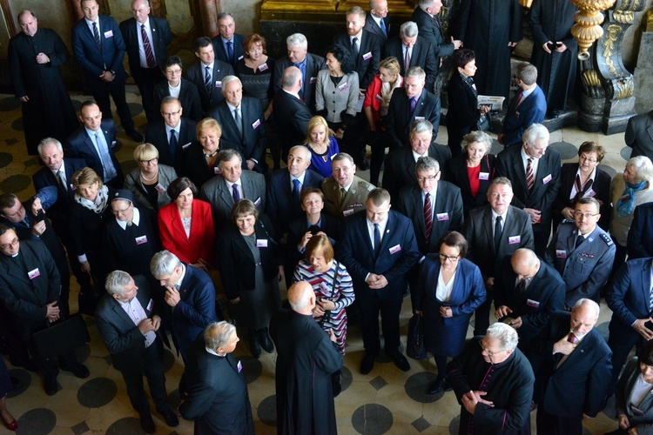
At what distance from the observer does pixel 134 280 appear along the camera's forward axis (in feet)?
16.8

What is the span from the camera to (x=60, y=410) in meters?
5.86

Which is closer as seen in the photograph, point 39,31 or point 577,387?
point 577,387

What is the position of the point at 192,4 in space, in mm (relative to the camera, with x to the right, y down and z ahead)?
(-1706, -2718, 9352)

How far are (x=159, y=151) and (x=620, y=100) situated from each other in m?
5.37

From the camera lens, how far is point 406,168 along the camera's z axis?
6.11 m

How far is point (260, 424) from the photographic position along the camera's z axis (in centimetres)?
561

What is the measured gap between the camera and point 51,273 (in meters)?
5.61

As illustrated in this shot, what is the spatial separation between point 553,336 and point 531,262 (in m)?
0.50

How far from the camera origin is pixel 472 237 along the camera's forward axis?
5539 millimetres

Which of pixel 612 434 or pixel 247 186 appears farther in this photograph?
pixel 247 186

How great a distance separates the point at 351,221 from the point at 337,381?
128 centimetres

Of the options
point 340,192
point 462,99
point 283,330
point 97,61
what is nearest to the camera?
point 283,330

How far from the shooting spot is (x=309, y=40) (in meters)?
8.87

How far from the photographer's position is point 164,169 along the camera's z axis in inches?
243

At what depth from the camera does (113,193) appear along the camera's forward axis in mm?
6051

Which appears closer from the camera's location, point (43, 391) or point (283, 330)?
point (283, 330)

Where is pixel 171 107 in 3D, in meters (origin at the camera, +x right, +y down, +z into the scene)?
(-1.38, -0.98, 6.52)

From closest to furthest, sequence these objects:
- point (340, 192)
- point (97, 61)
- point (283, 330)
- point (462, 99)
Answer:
point (283, 330), point (340, 192), point (462, 99), point (97, 61)

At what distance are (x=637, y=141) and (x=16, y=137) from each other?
24.0 feet

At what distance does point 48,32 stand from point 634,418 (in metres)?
6.98

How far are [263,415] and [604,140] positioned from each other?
5.40 m

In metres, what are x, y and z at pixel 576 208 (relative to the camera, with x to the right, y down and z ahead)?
(1.79, -0.07, 5.24)
